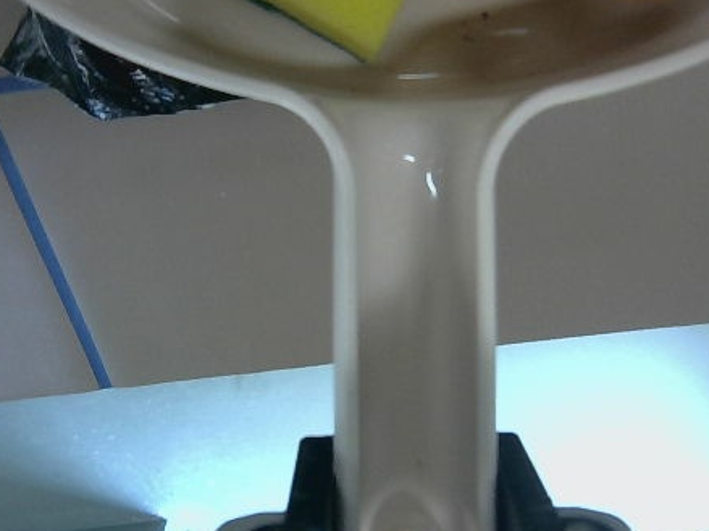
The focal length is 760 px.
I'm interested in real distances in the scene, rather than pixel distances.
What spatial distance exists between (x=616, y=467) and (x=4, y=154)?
1.44 m

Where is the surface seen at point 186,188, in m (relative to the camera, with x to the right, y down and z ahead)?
(-0.107, -0.049, 0.486)

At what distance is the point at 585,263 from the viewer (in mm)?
516

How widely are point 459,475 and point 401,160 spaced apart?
0.06 metres

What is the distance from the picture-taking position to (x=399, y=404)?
136mm

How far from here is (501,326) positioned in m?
0.54

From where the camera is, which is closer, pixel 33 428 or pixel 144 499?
pixel 33 428

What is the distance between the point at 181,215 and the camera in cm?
49.6

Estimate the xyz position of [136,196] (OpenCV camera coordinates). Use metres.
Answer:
(-0.140, -0.045, 0.488)

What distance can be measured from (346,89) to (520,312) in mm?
403

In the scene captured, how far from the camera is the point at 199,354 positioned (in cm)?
55.7

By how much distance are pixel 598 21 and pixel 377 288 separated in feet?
0.30

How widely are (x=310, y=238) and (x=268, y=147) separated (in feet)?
0.23

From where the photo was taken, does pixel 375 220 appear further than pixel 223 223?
No

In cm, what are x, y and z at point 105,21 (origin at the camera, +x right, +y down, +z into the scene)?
(-5.2, -5.1, 16.1)

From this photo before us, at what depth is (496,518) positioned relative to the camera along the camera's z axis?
0.445 ft

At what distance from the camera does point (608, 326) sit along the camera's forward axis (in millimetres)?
542

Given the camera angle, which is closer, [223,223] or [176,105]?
[176,105]

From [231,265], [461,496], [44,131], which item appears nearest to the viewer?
[461,496]

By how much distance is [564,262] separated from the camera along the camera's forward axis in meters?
0.52

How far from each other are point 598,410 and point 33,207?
1258 millimetres

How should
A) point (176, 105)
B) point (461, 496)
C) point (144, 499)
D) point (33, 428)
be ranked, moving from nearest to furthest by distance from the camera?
point (461, 496) → point (176, 105) → point (33, 428) → point (144, 499)

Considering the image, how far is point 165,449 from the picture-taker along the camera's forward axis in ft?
5.35
